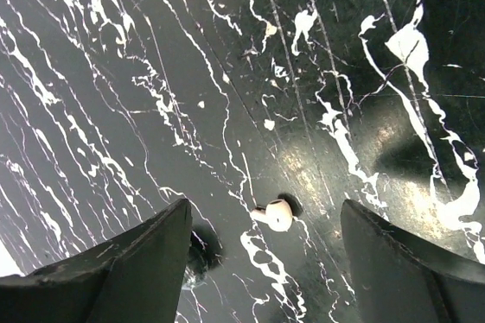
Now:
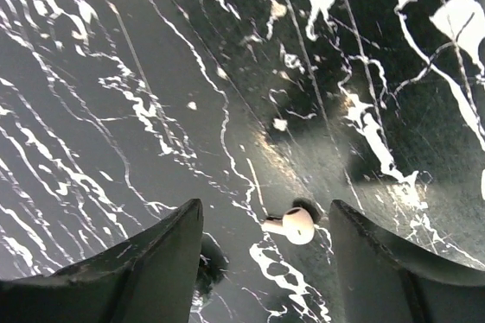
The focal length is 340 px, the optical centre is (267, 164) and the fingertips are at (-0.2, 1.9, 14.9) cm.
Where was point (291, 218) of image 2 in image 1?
[272, 207]
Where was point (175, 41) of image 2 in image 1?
[192, 50]
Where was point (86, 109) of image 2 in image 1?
[119, 102]
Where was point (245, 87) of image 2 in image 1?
[243, 91]
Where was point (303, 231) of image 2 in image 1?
[281, 220]
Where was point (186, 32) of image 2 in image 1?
[201, 43]
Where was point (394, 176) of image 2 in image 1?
[359, 176]
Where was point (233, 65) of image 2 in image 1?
[235, 72]
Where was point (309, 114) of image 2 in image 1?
[291, 117]
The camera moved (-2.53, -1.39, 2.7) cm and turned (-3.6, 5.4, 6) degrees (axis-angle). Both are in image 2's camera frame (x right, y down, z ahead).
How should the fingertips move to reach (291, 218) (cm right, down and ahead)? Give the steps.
In image 1: (272, 207)
Lens distortion: small
Without the rotation = (272, 207) rotated by (3.6, -5.4, -6) degrees = (243, 186)
Shift in x = 243 − 291 = -48 px
Pixels from centre = 243 − 267 = -24 px
Depth = (focal length × move right − pixels from centre × move ahead) / shift = (340 × (-2.53) − (-24) × 2.7) / (-48) = (-860.2 − (-64.8)) / (-48) = -795.4 / (-48) = 16.6 cm
Right of the camera = (x − centre x) × depth / focal length = (291 − 267) × 16.6 / 340 = 1.2 cm
Down from the camera = (y − centre y) × depth / focal length = (218 − 164) × 16.6 / 340 = 2.6 cm
From the fingertips = (right, down, depth) − fingertips = (1.2, 2.6, 16.6) − (-0.2, 1.9, 14.9) = (1.4, 0.7, 1.7) cm
Would closing now pinch that exact spot? maybe
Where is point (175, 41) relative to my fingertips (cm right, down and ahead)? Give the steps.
In image 1: (192, 50)
Lens distortion: small
Without the rotation = (192, 50) rotated by (3.6, -5.4, -6) degrees = (142, 33)
Shift in x = 142 − 175 = -33 px
Pixels from centre = 142 − 267 = -125 px
Depth = (focal length × move right − pixels from centre × move ahead) / shift = (340 × (-2.53) − (-125) × 2.7) / (-33) = (-860.2 − (-337.5)) / (-33) = -522.7 / (-33) = 15.8 cm
Right of the camera = (x − centre x) × depth / focal length = (175 − 267) × 15.8 / 340 = -4.3 cm
Down from the camera = (y − centre y) × depth / focal length = (41 − 164) × 15.8 / 340 = -5.7 cm
From the fingertips = (right, down, depth) − fingertips = (-4.3, -5.7, 15.8) − (-0.2, 1.9, 14.9) = (-4.1, -7.6, 0.9) cm
Would closing now pinch that exact spot? no
